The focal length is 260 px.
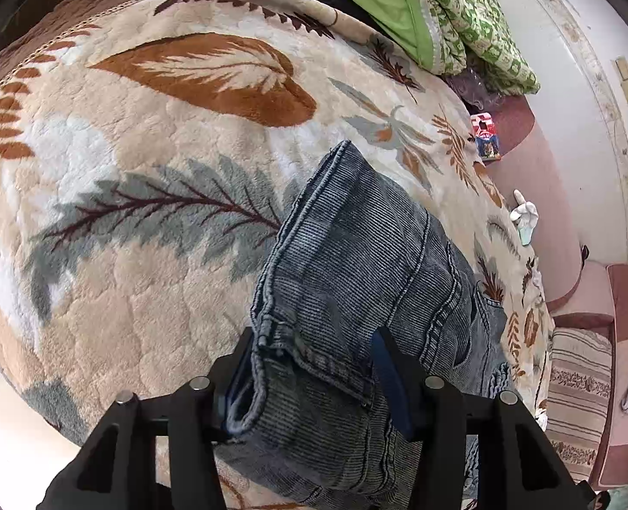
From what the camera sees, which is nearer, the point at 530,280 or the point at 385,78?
the point at 385,78

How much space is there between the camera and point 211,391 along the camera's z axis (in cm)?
6.9

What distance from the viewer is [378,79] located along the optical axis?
0.931ft

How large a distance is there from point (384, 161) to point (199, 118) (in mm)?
156

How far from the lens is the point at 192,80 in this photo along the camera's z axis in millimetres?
129

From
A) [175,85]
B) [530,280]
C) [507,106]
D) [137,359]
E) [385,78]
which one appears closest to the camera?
[137,359]

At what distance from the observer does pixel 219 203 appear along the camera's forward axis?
12.6 centimetres

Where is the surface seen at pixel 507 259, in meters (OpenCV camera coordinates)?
(0.377, 0.005, 0.414)

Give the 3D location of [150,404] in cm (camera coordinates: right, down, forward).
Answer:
(-5.4, 4.9, 6.4)

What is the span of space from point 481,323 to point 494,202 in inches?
15.67

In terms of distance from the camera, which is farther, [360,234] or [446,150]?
[446,150]

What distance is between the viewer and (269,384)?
7.4 centimetres

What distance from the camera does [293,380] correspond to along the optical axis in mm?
83

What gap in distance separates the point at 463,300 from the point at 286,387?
0.128 metres

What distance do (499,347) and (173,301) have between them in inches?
13.98

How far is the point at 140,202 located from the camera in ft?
0.334

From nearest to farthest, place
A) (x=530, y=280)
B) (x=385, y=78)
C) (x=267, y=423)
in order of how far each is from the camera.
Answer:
(x=267, y=423) < (x=385, y=78) < (x=530, y=280)

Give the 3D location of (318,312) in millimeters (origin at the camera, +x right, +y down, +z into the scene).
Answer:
(2, 23, 104)

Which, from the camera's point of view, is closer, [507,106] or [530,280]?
[507,106]

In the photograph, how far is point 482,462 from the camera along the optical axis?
48 mm

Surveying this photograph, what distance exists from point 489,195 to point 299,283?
51.4 cm

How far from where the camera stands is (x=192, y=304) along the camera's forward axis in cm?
10.8

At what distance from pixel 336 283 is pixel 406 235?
0.158 ft
